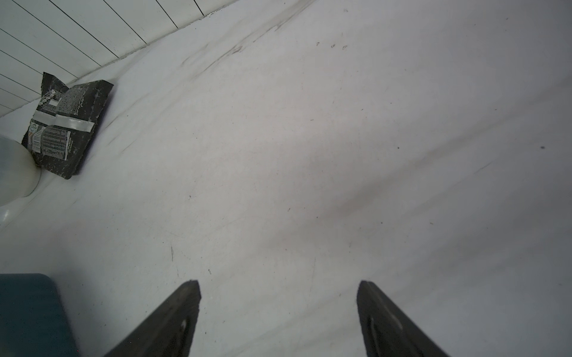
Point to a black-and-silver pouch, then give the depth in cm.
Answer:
[66,123], 32.9 cm

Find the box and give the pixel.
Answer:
(30,308)

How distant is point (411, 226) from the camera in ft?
0.488

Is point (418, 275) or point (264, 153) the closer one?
point (418, 275)

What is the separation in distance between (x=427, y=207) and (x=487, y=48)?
13.6 cm

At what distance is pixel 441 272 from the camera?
0.136 metres

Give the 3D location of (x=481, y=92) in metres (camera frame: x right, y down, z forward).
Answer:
(0.161, -0.063, 0.157)

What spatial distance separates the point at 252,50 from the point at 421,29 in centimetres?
18.3

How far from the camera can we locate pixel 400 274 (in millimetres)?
143

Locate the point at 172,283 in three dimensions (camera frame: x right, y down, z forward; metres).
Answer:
(-0.105, 0.099, 0.200)

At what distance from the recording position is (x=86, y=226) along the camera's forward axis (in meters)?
0.273

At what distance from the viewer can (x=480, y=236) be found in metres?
0.134

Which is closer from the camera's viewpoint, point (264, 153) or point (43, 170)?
point (264, 153)

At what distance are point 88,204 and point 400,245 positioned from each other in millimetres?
386

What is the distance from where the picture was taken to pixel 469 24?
17.5cm

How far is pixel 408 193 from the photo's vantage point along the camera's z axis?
155 millimetres

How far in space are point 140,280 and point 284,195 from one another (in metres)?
0.180

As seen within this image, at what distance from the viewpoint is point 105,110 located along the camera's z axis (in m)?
0.340

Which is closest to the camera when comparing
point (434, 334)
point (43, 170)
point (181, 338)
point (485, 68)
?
point (181, 338)
